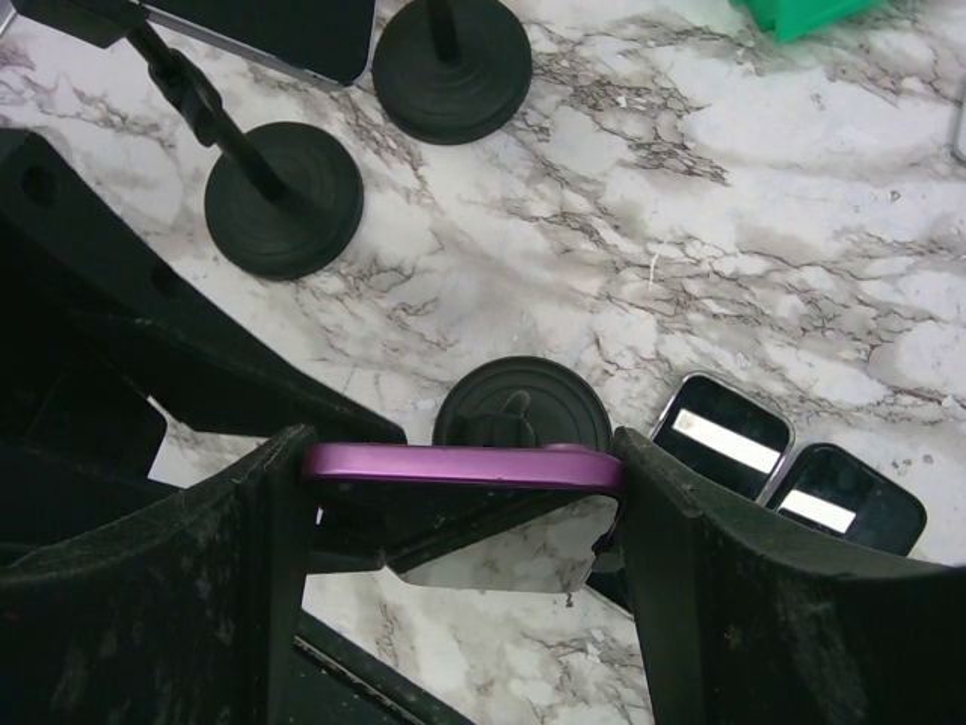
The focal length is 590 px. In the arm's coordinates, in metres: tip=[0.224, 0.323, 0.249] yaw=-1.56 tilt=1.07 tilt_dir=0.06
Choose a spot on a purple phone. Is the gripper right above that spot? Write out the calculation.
Purple phone: at (538, 552)
Spot straight below the gripper: (464, 444)
Offset right in the picture ≈ 0.017 m
Offset up in the picture ≈ -0.028 m
Picture right, in the arm's axes = (cos(yaw), sin(yaw)) = (cos(-1.56), sin(-1.56)) = (0.011, -1.000)
Picture up, in the arm's axes = (-sin(yaw), cos(yaw)) = (1.000, 0.011)
Move = offset right × picture right + offset up × picture up = 0.017 × (0.011, -1.000) + (-0.028) × (1.000, 0.011) = (-0.028, -0.017) m
New position = tip + move = (0.224, 0.323) + (-0.028, -0.017) = (0.196, 0.306) m
Length of the move = √((-0.028)² + (-0.017)²) = 0.033 m
Lined up (within 0.02 m)? 0.033 ≥ 0.02, so no
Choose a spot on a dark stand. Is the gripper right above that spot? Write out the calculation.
Dark stand: at (450, 61)
Spot straight below the gripper: (464, 444)
Offset right in the picture ≈ -0.038 m
Offset up in the picture ≈ 0.269 m
Picture right, in the arm's axes = (cos(yaw), sin(yaw)) = (cos(-1.56), sin(-1.56)) = (0.011, -1.000)
Picture up, in the arm's axes = (-sin(yaw), cos(yaw)) = (1.000, 0.011)
Move = offset right × picture right + offset up × picture up = -0.038 × (0.011, -1.000) + 0.269 × (1.000, 0.011) = (0.269, 0.041) m
New position = tip + move = (0.224, 0.323) + (0.269, 0.041) = (0.493, 0.364) m
Length of the move = √(0.269² + 0.041²) = 0.272 m
Lined up (within 0.02 m)? 0.272 ≥ 0.02, so no
